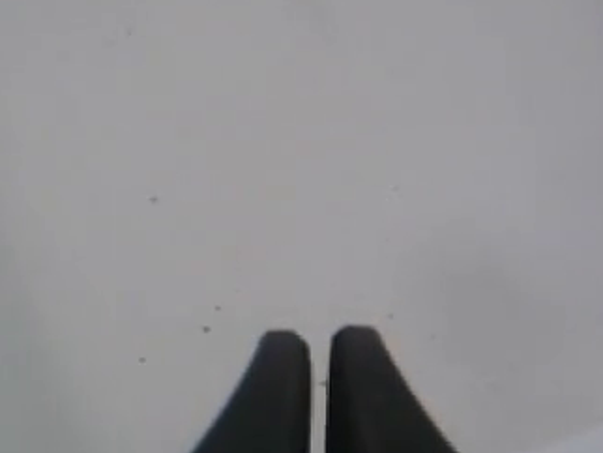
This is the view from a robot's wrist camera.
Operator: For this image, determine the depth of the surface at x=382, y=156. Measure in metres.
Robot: 0.740 m.
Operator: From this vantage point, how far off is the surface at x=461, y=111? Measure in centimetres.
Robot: 69.8 cm.
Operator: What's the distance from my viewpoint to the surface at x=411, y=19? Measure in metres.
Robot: 0.706 m.
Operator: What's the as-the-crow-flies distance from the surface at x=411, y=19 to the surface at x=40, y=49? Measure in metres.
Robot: 0.411 m.
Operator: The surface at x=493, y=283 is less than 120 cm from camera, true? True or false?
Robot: True.
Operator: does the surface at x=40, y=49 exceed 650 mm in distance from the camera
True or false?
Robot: True.
